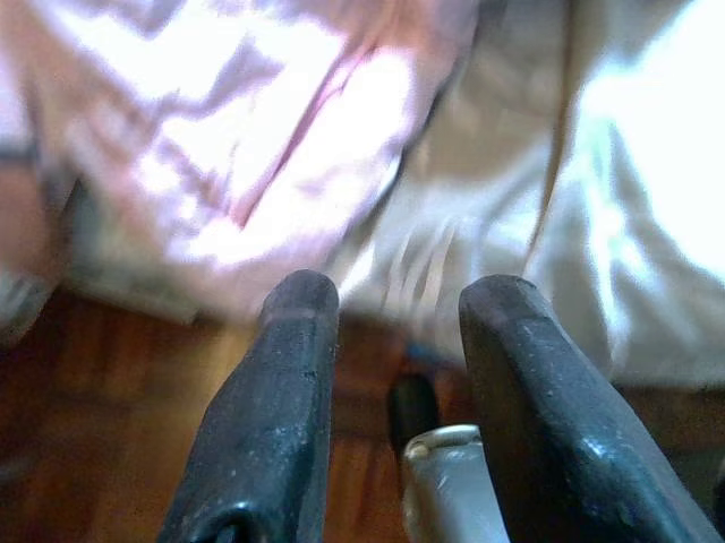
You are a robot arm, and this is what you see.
**Question:** Determine whether the surface at 489,229 is positioned farther from the camera than the surface at 376,484. Write 1 for yes and 0 for no.
**Answer:** 0

**Question:** What's the 3D distance the surface at 339,163 to the surface at 236,149? (Unit: centimetres)
**Answer:** 5.8 centimetres

**Question:** Give the depth of the surface at 339,163 relative to the camera. (Unit: centimetres)
**Answer:** 26.4 centimetres

**Question:** Tell me the distance from the camera to the surface at 92,257. (Unit: centimetres)
**Answer:** 29.0 centimetres

**Question:** Distance between the surface at 489,229 and the surface at 612,215 please
(Unit: centimetres)
**Answer:** 7.2 centimetres

**Question:** Estimate depth: the surface at 236,149. (Unit: centimetres)
**Answer:** 25.5 centimetres

**Question:** Looking at this photo, what's the depth of the surface at 612,215? (Unit: centimetres)
**Answer:** 26.2 centimetres

